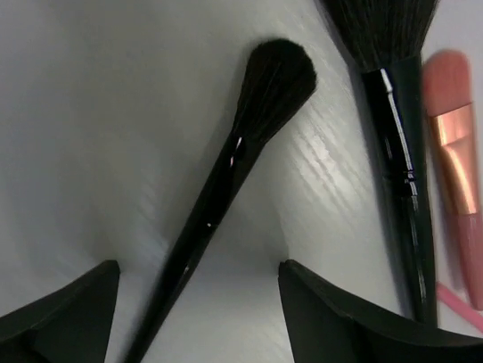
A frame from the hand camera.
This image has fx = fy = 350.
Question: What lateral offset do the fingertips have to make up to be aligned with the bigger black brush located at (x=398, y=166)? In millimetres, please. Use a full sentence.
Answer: To line the gripper up with the bigger black brush located at (x=398, y=166), it needs to move 70 millimetres to the right.

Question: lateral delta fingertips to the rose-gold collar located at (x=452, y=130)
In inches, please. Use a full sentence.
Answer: I need to move sideways to line up with the rose-gold collar located at (x=452, y=130), and the move is 3.5 inches to the right.

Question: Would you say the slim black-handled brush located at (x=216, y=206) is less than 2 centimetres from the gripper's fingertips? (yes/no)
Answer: no

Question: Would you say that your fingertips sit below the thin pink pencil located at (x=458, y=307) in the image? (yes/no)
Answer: No.

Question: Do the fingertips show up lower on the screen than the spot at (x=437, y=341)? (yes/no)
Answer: No.

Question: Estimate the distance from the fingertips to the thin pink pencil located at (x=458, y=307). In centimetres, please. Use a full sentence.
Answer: The straight-line distance between the gripper tips and the thin pink pencil located at (x=458, y=307) is 11.9 centimetres.

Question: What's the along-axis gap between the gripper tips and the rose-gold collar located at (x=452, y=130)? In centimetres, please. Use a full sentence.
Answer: To be level with the rose-gold collar located at (x=452, y=130), the gripper must still advance 1.7 centimetres.

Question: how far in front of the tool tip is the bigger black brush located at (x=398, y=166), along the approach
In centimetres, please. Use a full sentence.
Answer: Projected onto the approach axis, the distance from the fingertips to the bigger black brush located at (x=398, y=166) comes to 1.0 centimetres.

